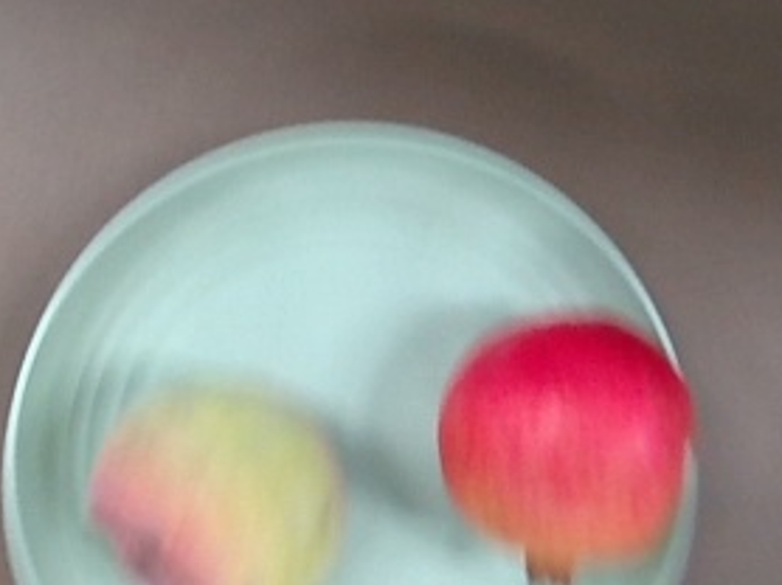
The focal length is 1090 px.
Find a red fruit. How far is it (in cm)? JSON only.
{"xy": [561, 412], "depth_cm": 32.2}
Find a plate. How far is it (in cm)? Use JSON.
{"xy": [324, 262], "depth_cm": 37.8}
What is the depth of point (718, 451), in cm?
39.3
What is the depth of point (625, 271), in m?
0.368
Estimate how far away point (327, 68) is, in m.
0.374
